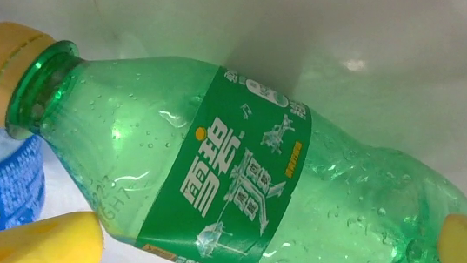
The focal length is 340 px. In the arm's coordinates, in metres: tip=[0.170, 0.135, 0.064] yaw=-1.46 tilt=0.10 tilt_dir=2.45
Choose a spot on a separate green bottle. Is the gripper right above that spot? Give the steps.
Separate green bottle: at (211, 172)
Where the gripper would land: (271, 230)
Offset right in the picture ~ -0.015 m
Offset up in the picture ~ 0.022 m
Picture right, in the arm's axes = (cos(yaw), sin(yaw)) = (cos(-1.46), sin(-1.46)) = (0.111, -0.994)
Picture up, in the arm's axes = (-sin(yaw), cos(yaw)) = (0.994, 0.111)
Move = offset right * picture right + offset up * picture up = -0.015 * (0.111, -0.994) + 0.022 * (0.994, 0.111) = (0.020, 0.017) m
Goal = tip + move = (0.170, 0.135) + (0.020, 0.017) = (0.190, 0.152) m
Length of the move = sqrt(0.020**2 + 0.017**2) = 0.026 m
Lined up (within 0.02 m)? 0.026 >= 0.02, so no
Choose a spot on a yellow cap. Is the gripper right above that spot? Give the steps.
Yellow cap: at (16, 44)
Where the gripper would land: (271, 230)
Offset right in the picture ~ -0.075 m
Offset up in the picture ~ 0.044 m
Picture right, in the arm's axes = (cos(yaw), sin(yaw)) = (cos(-1.46), sin(-1.46)) = (0.111, -0.994)
Picture up, in the arm's axes = (-sin(yaw), cos(yaw)) = (0.994, 0.111)
Move = offset right * picture right + offset up * picture up = -0.075 * (0.111, -0.994) + 0.044 * (0.994, 0.111) = (0.035, 0.079) m
Goal = tip + move = (0.170, 0.135) + (0.035, 0.079) = (0.205, 0.214) m
Length of the move = sqrt(0.035**2 + 0.079**2) = 0.086 m
Lined up (within 0.02 m)? 0.086 >= 0.02, so no
